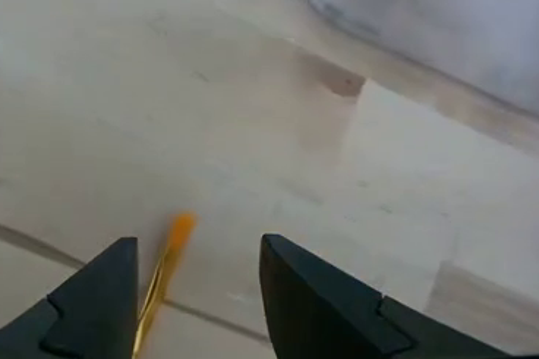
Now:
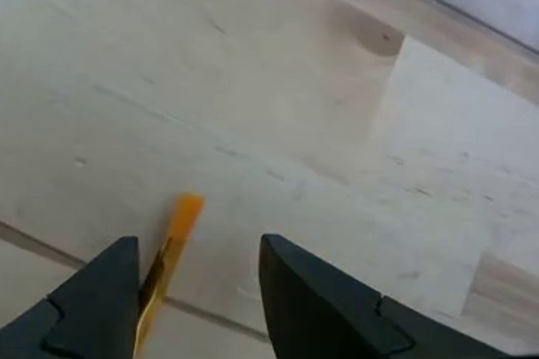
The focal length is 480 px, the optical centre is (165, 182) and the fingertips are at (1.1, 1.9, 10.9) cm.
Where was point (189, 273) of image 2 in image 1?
[186, 279]
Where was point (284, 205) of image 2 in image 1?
[266, 221]
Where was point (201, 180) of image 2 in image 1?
[193, 201]
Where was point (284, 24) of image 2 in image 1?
[262, 73]
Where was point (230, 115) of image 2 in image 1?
[217, 147]
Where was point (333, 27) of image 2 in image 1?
[303, 75]
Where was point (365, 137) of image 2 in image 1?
[333, 164]
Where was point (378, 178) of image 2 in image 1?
[346, 198]
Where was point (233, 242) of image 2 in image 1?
[224, 252]
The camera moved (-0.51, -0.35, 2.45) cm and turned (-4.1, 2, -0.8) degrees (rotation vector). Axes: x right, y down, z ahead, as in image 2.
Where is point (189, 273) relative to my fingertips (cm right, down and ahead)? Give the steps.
Match in image 1: (186, 279)
Lens distortion: small
Corrected for the turn = (186, 279) rotated by (4.1, -2, 0.8) degrees = (168, 244)
Shift in y = 244 - 273 = -29 px
Pixels from centre = 244 - 182 = 62 px
Depth = (focal length * move down - pixels from centre * move ahead) / shift = (480 * (-0.35) - 62 * 2.45) / (-29) = (-168 - 151.9) / (-29) = -319.9 / (-29) = 11.0 cm
Right of the camera = (x - centre x) * depth / focal length = (189 - 165) * 11.0 / 480 = 0.6 cm
Down from the camera = (y - centre y) * depth / focal length = (273 - 182) * 11.0 / 480 = 2.1 cm
From the fingertips = (right, down, depth) - fingertips = (0.6, 2.1, 11.0) - (1.1, 1.9, 10.9) = (-0.5, 0.2, 0.1) cm
Between the fingers? yes
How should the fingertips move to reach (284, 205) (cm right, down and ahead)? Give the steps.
Match in image 1: (266, 221)
Lens distortion: small
Corrected for the turn = (266, 221) rotated by (4.1, -2, 0.8) degrees = (248, 188)
Shift in x = 248 - 284 = -36 px
Pixels from centre = 248 - 165 = 83 px
Depth = (focal length * move right - pixels from centre * move ahead) / shift = (480 * (-0.51) - 83 * 2.45) / (-36) = (-244.8 - 203.35) / (-36) = -448.15 / (-36) = 12.4 cm
Right of the camera = (x - centre x) * depth / focal length = (284 - 165) * 12.4 / 480 = 3.1 cm
Down from the camera = (y - centre y) * depth / focal length = (205 - 182) * 12.4 / 480 = 0.6 cm
From the fingertips = (right, down, depth) - fingertips = (3.1, 0.6, 12.4) - (1.1, 1.9, 10.9) = (2.0, -1.3, 1.5) cm
Between the fingers? no
